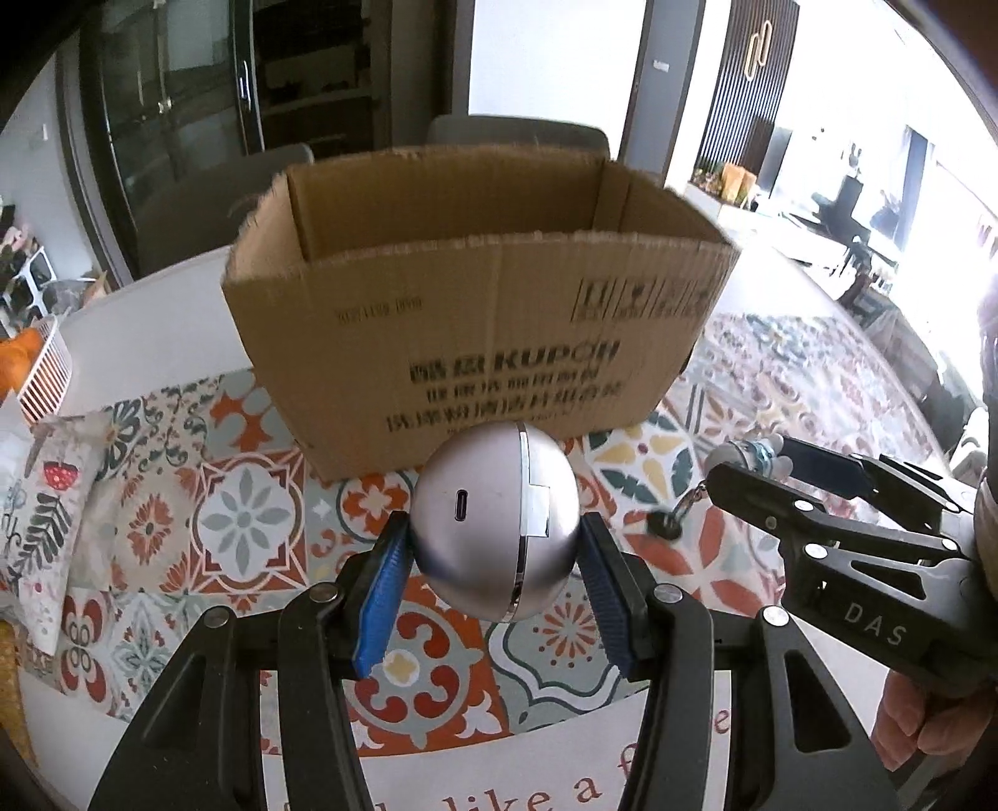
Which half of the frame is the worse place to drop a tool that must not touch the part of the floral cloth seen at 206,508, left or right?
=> Left.
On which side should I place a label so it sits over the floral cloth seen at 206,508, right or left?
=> Left.
